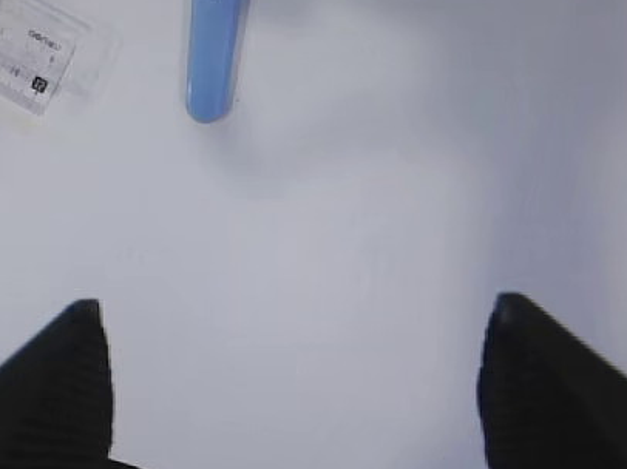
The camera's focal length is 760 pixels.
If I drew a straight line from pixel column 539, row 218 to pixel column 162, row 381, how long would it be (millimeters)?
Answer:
165
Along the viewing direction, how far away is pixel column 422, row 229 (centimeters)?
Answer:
29.5
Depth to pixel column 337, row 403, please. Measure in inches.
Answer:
12.5
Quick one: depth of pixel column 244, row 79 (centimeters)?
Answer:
28.3
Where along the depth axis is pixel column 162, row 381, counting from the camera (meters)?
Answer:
0.320
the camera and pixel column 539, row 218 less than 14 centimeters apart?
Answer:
nope
